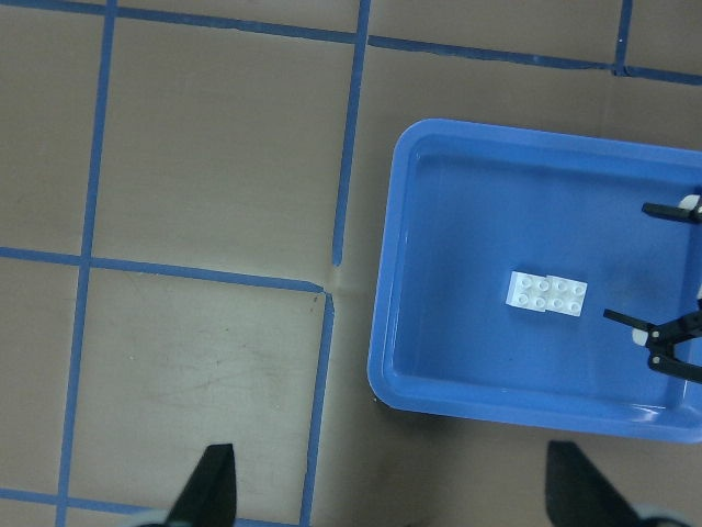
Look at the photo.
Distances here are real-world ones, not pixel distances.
<question>Determine the distance from the spot at pixel (386, 340) to the spot at pixel (558, 204).</question>
<answer>roughly 0.209m</answer>
<question>depth of the spot at pixel (669, 125)</question>
<answer>Estimated at 0.482m.</answer>
<question>How far away does the spot at pixel (558, 204) sit from the point where this was shot?</question>
<answer>0.484m from the camera.</answer>
<question>Where along the depth axis is the spot at pixel (347, 396), counting from the camera?</question>
<answer>0.494m, roughly.</answer>
<question>Please tell me the depth of the spot at pixel (530, 273) as seen from the camera.</question>
<answer>I'd estimate 0.487m.</answer>
<question>How far away from the viewer does the spot at pixel (386, 340) sit?</question>
<answer>The spot at pixel (386, 340) sits about 0.464m away.</answer>
<question>What distance is the spot at pixel (621, 287) from the camera at?</question>
<answer>Depth: 0.487m.</answer>
